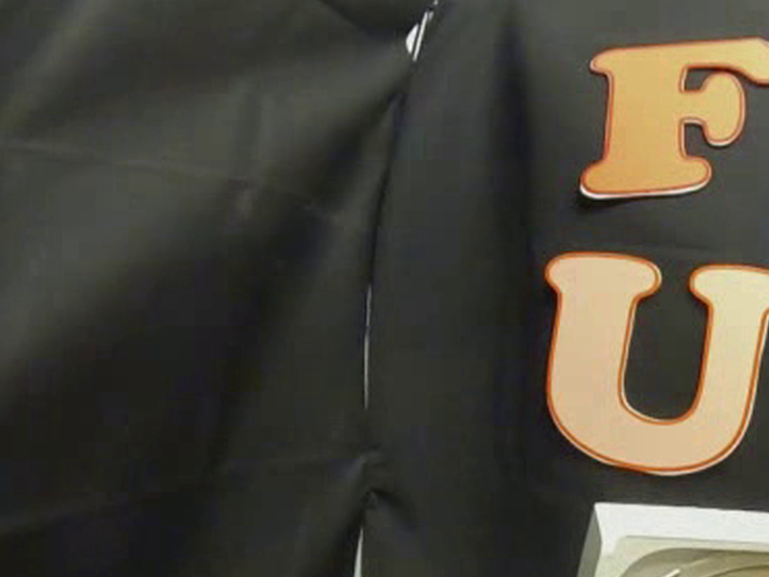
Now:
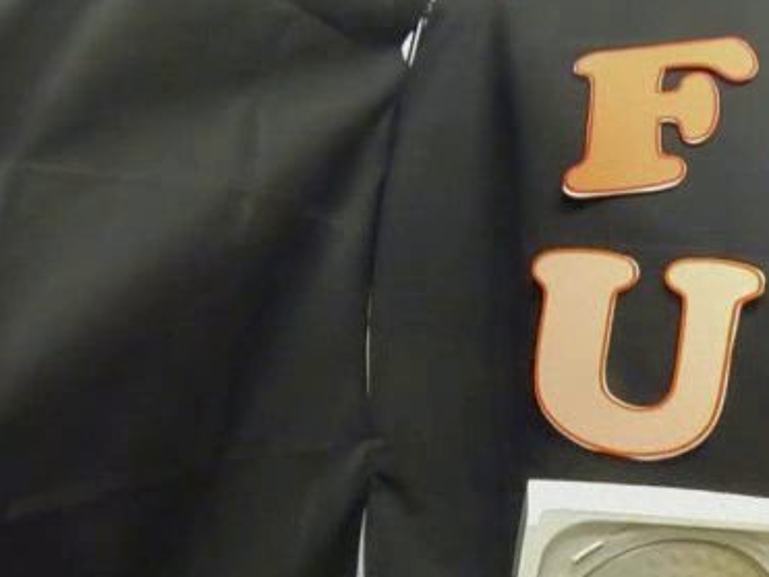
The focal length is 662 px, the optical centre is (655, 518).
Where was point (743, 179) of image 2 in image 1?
out of view
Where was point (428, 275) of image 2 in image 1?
[433, 277]
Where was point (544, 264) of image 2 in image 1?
[559, 268]
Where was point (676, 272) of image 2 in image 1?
[702, 279]
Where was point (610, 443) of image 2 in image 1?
[629, 457]
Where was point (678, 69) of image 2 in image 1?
[702, 69]
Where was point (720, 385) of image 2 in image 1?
[748, 397]
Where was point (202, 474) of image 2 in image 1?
[194, 488]
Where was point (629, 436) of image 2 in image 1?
[649, 451]
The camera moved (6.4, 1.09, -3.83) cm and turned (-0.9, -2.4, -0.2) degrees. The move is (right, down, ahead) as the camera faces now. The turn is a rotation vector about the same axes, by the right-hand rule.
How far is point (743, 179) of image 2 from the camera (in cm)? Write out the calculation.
In image 1: out of view, so can't triangulate
Depth by eye ~ 76.8 cm
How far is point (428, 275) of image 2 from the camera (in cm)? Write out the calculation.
In image 1: (433, 277)
Lens distortion: too large to triangulate
Depth by eye ~ 90.7 cm
